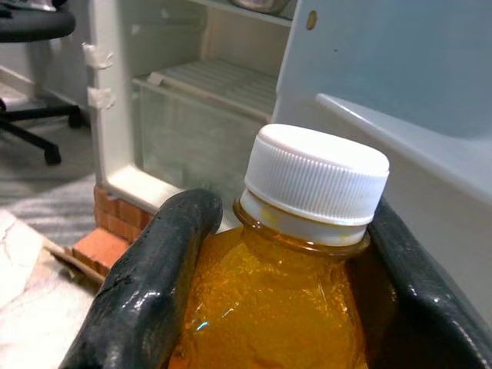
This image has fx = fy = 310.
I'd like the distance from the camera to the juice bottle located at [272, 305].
6.6 centimetres.

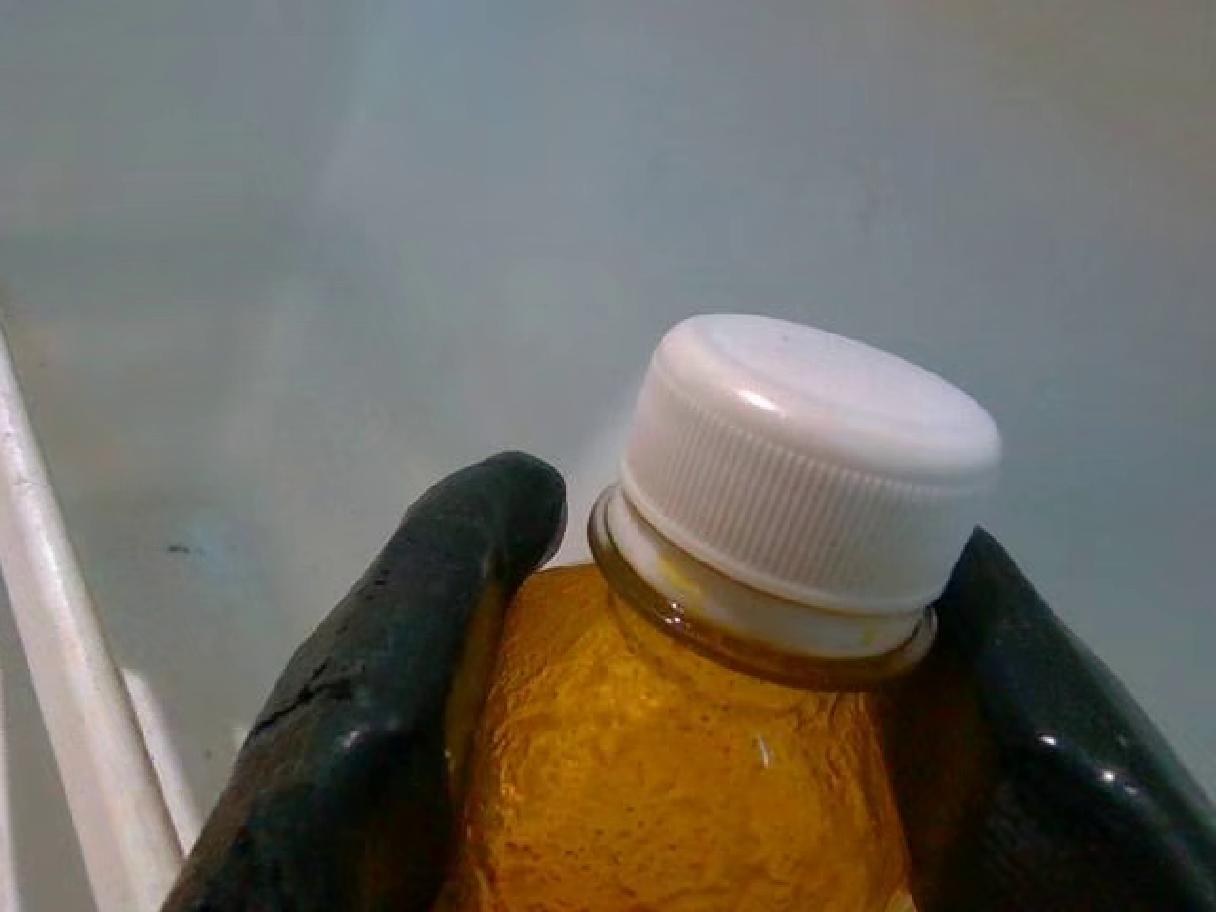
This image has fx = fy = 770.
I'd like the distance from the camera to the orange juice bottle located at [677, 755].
6.2 centimetres.

